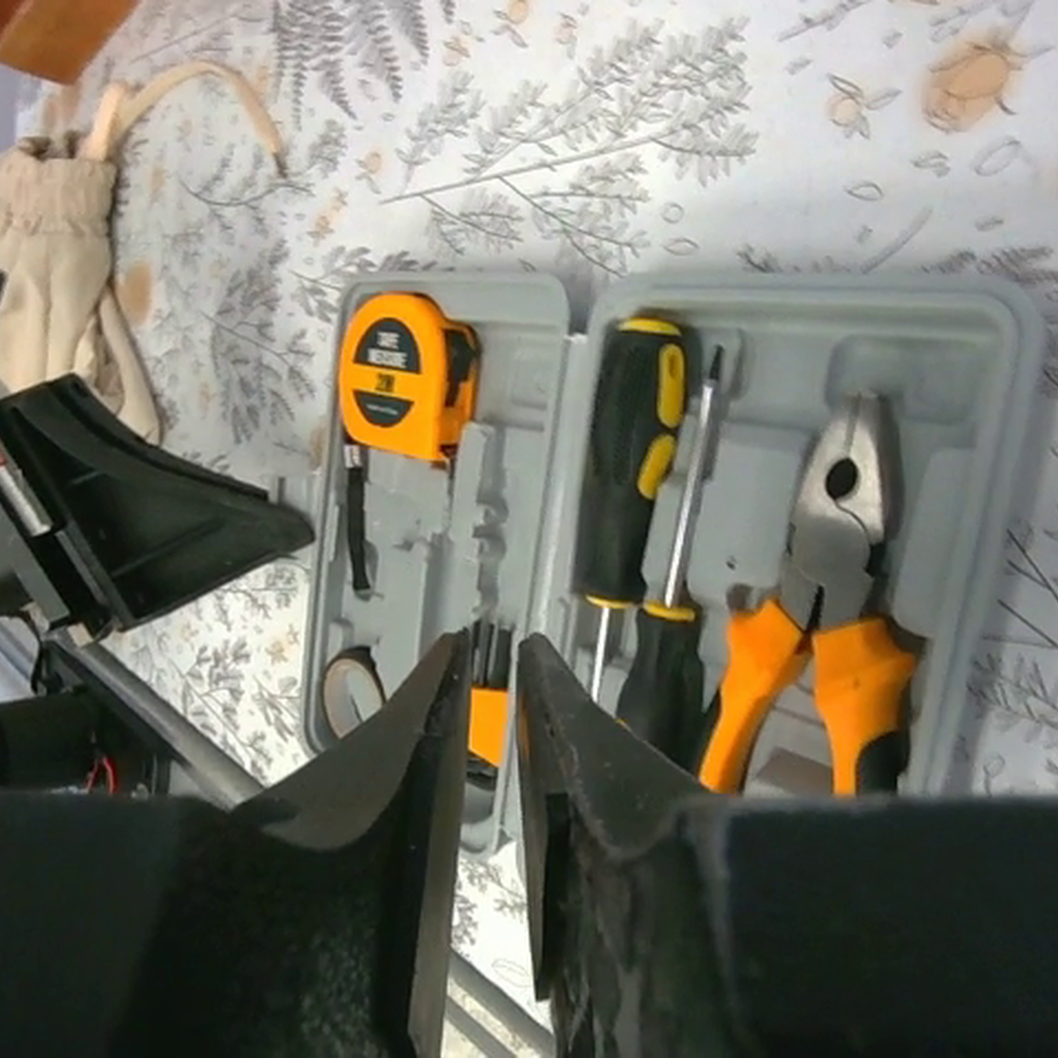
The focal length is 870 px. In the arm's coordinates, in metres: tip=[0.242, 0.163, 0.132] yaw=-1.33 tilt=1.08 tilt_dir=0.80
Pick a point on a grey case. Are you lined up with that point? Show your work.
Grey case: at (472, 538)
Spot straight below the gripper: (775, 603)
Gap right in the image ≈ -0.114 m
Gap up in the image ≈ 0.014 m
Image right, in the arm's axes = (cos(yaw), sin(yaw)) = (cos(-1.33), sin(-1.33)) = (0.238, -0.971)
Image up, in the arm's axes = (-sin(yaw), cos(yaw)) = (0.971, 0.238)
Move = gap right * image right + gap up * image up = -0.114 * (0.238, -0.971) + 0.014 * (0.971, 0.238) = (-0.014, 0.114) m
Target = tip + move = (0.242, 0.163) + (-0.014, 0.114) = (0.228, 0.277) m
Length of the move = sqrt((-0.014)^2 + 0.114^2) = 0.115 m
Lined up (within 0.02 m)? 0.115 >= 0.02, so no
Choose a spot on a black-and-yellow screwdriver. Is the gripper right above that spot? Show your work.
Black-and-yellow screwdriver: at (638, 406)
Spot straight below the gripper: (775, 603)
Gap right in the image ≈ -0.039 m
Gap up in the image ≈ 0.053 m
Image right, in the arm's axes = (cos(yaw), sin(yaw)) = (cos(-1.33), sin(-1.33)) = (0.238, -0.971)
Image up, in the arm's axes = (-sin(yaw), cos(yaw)) = (0.971, 0.238)
Move = gap right * image right + gap up * image up = -0.039 * (0.238, -0.971) + 0.053 * (0.971, 0.238) = (0.042, 0.050) m
Target = tip + move = (0.242, 0.163) + (0.042, 0.050) = (0.284, 0.213) m
Length of the move = sqrt(0.042^2 + 0.050^2) = 0.065 m
Lined up (within 0.02 m)? 0.065 >= 0.02, so no
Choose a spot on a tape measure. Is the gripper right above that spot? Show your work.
Tape measure: at (408, 362)
Spot straight below the gripper: (775, 603)
Gap right in the image ≈ -0.138 m
Gap up in the image ≈ 0.077 m
Image right, in the arm's axes = (cos(yaw), sin(yaw)) = (cos(-1.33), sin(-1.33)) = (0.238, -0.971)
Image up, in the arm's axes = (-sin(yaw), cos(yaw)) = (0.971, 0.238)
Move = gap right * image right + gap up * image up = -0.138 * (0.238, -0.971) + 0.077 * (0.971, 0.238) = (0.042, 0.152) m
Target = tip + move = (0.242, 0.163) + (0.042, 0.152) = (0.284, 0.315) m
Length of the move = sqrt(0.042^2 + 0.152^2) = 0.158 m
Lined up (within 0.02 m)? 0.158 >= 0.02, so no
